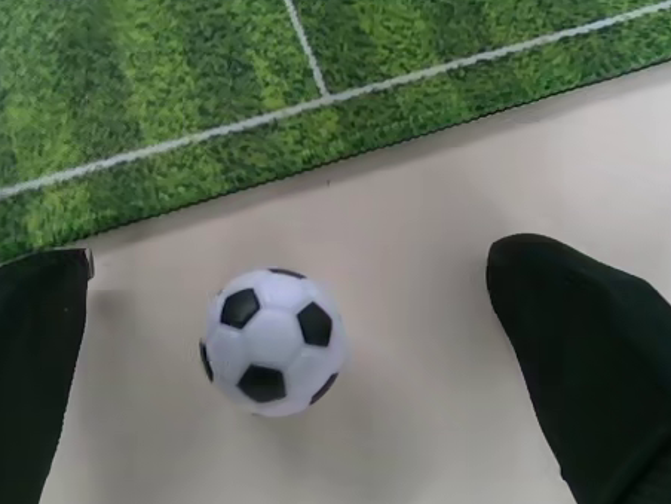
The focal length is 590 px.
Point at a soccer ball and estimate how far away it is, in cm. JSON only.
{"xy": [272, 351], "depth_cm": 8.7}
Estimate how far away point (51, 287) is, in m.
0.083
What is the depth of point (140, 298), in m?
0.108
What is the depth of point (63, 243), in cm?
11.0
